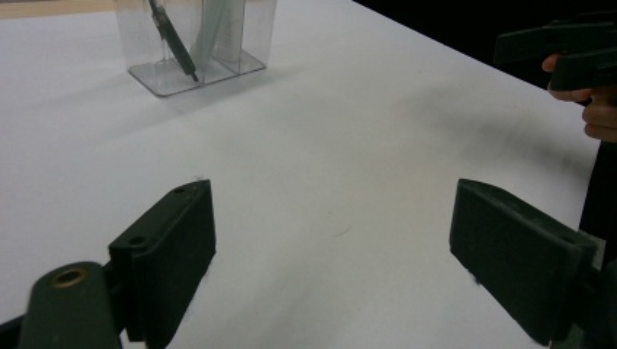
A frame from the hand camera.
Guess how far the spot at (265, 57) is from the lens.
33.5 cm

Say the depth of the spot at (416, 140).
30.6 cm

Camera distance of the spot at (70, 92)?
24.7 cm

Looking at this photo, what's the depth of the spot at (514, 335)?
17.9 cm

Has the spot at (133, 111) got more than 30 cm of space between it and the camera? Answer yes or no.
no

